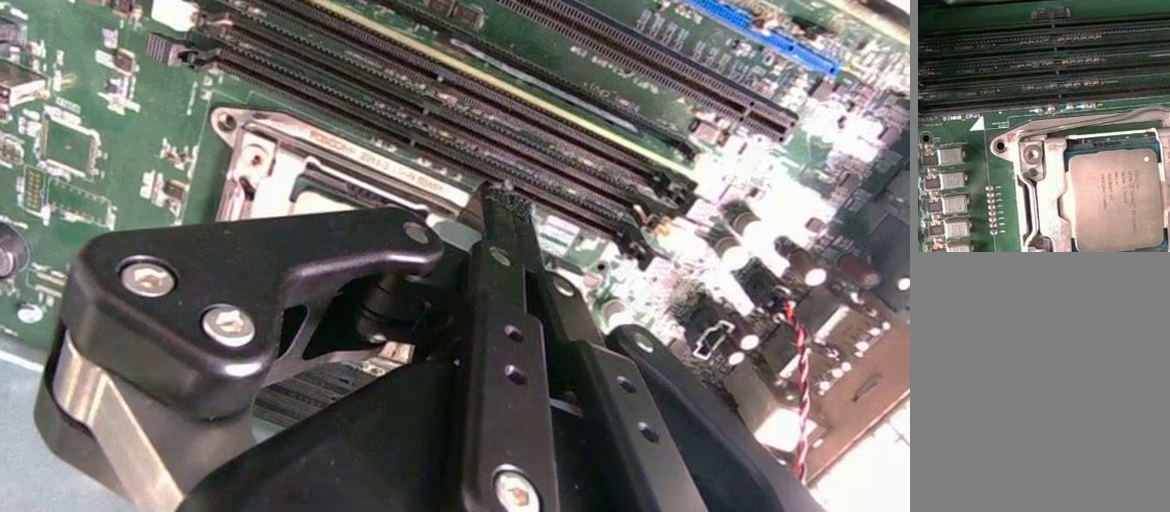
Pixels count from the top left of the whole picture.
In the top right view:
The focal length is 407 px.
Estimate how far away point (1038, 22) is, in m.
0.177
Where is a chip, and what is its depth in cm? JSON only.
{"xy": [1114, 199], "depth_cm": 17.3}
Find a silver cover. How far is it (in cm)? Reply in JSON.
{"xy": [1048, 197], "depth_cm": 17.3}
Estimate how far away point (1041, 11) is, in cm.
17.9
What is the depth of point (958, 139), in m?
0.178
